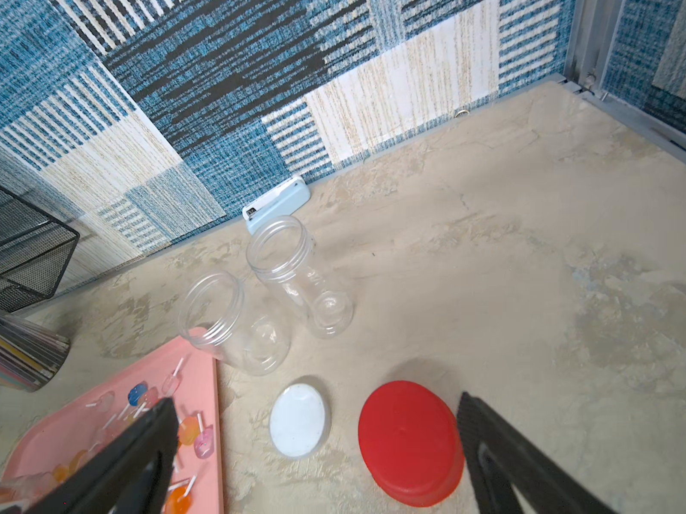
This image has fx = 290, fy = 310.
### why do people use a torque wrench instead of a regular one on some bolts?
A torque wrench lets you tighten a bolt to a set torque, so it isn't left too loose or overtightened.

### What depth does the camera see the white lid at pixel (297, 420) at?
About 25.0 cm

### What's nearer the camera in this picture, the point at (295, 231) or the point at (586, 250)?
The point at (295, 231)

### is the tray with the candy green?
No, it's pink

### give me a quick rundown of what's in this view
A beige, stone-look tabletop holds open clear jars, a red lid, a white lid and a small light blue item near the back. A pink tray of colorful lollipops sits at the lower left, with a black mesh holder near the left edge. Behind it all is a blue and white patchwork-patterned backdrop, and dark gripper fingers show at the bottom.

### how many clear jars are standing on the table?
Two clear jars

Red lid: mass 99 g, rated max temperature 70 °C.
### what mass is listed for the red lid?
The red lid's listed mass is 99 g.

